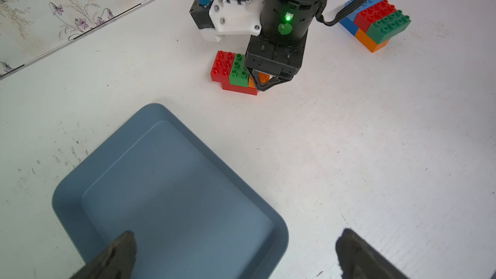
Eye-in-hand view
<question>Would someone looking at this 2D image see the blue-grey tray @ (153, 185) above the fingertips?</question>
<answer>yes</answer>
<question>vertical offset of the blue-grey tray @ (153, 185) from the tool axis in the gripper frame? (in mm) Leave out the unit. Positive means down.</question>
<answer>126</answer>
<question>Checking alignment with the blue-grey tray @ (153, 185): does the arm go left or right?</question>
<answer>left</answer>
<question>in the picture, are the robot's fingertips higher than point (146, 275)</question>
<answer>yes</answer>
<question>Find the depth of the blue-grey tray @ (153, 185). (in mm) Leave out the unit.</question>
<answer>304</answer>
